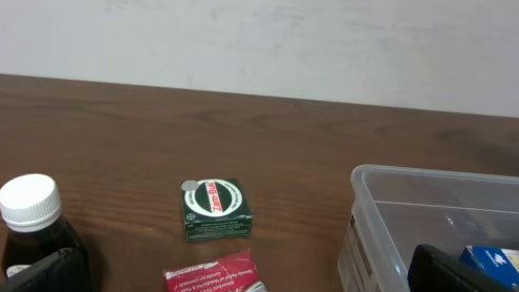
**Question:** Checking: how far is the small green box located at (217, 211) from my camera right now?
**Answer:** 319 millimetres or so.

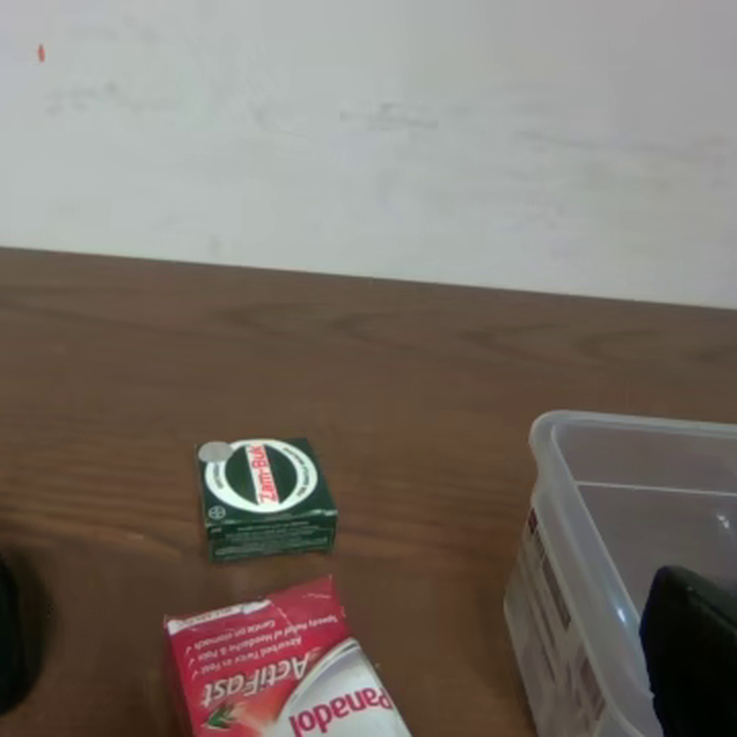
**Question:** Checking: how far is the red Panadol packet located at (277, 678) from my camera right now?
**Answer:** 230 millimetres or so.

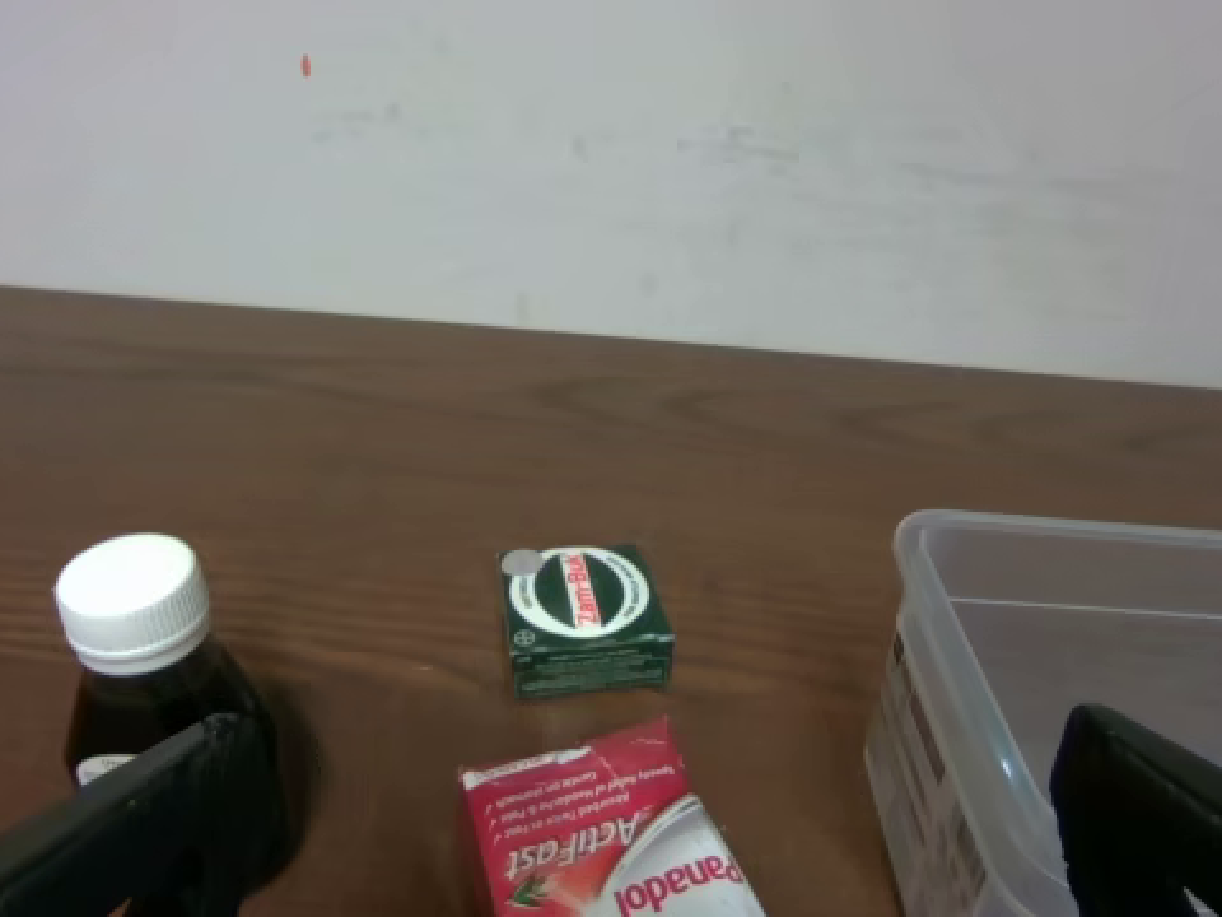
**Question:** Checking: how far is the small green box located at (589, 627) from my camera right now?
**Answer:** 321 millimetres or so.

